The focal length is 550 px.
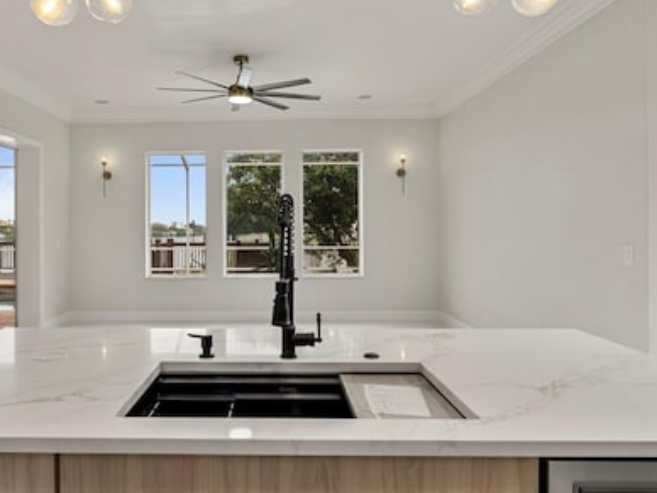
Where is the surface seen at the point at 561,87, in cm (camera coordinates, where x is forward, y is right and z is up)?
(450, 177, 123)

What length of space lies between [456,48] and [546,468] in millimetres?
4703

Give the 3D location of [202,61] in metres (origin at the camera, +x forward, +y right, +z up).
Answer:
(5.15, -1.22, 1.77)

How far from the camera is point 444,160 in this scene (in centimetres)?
733

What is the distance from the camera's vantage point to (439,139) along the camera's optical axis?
749 centimetres

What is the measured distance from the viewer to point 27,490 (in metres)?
0.94

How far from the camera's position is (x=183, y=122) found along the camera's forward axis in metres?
7.20

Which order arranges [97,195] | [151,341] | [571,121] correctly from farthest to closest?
[97,195], [571,121], [151,341]

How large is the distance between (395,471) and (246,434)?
0.28 meters

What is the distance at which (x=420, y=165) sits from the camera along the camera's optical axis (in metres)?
7.51

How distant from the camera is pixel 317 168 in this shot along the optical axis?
7.46m

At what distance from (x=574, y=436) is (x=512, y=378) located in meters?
0.42

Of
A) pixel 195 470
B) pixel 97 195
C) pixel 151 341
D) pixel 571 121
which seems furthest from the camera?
pixel 97 195

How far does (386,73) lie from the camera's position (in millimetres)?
5839

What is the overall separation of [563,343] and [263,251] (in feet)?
19.1

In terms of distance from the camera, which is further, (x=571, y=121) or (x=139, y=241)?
(x=139, y=241)

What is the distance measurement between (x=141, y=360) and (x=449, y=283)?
19.7ft

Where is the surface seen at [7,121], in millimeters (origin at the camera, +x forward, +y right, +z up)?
(5347, -3337, 1307)

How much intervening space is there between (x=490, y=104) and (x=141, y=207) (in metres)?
4.48

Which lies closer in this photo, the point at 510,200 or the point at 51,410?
the point at 51,410

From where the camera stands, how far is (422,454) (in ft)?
3.26

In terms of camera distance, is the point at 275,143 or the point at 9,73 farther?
the point at 275,143

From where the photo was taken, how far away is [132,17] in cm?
402
